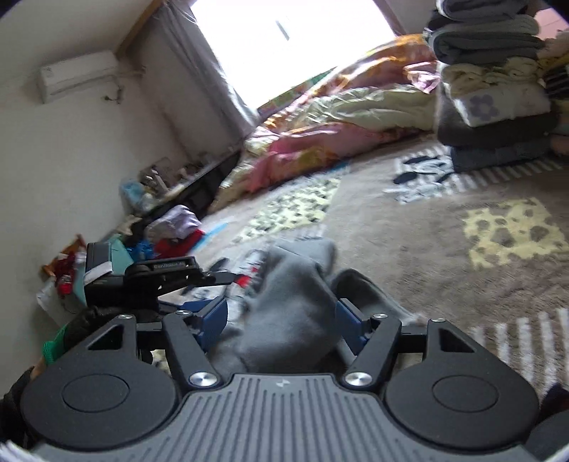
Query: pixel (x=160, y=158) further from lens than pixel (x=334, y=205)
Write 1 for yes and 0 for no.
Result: 1
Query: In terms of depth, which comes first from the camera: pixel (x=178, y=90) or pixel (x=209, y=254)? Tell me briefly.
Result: Between pixel (x=178, y=90) and pixel (x=209, y=254), the one closer to the camera is pixel (x=209, y=254).
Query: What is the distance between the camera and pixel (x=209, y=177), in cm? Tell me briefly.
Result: Pixel (x=209, y=177) is at a depth of 248.5 cm.
